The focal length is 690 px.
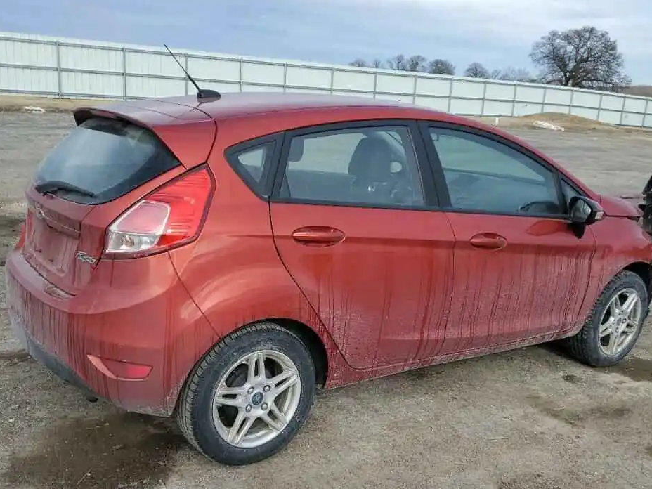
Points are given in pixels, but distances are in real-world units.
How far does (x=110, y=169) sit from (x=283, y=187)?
0.79 meters

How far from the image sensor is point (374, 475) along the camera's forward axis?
10.7ft

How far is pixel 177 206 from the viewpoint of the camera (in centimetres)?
288

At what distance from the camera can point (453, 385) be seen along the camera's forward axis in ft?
14.2

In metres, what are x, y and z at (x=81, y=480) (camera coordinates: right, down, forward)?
(-1.11, 1.07, 3.03)

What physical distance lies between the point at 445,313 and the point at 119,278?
1787mm

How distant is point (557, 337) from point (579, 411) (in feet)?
1.81

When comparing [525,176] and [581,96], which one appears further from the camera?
[581,96]

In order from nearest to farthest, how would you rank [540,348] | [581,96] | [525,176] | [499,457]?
[499,457], [525,176], [540,348], [581,96]

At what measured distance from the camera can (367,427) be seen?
3.72 m

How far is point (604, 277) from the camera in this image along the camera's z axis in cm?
456

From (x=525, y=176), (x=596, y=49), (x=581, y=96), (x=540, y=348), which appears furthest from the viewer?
(x=596, y=49)

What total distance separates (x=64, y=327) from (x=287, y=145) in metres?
1.30

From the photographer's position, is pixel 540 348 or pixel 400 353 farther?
pixel 540 348

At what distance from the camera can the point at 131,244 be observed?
2.84m

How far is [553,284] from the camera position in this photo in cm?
425

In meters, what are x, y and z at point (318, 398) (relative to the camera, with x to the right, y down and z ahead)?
(-0.04, 0.91, 4.04)

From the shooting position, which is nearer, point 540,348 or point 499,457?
point 499,457

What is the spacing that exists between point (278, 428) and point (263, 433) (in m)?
0.08

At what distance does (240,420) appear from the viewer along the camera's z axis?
10.5 feet

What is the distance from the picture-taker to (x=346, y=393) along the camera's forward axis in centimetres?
415

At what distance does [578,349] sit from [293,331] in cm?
237

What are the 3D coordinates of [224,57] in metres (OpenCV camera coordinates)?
(-5.73, -10.47, 39.14)
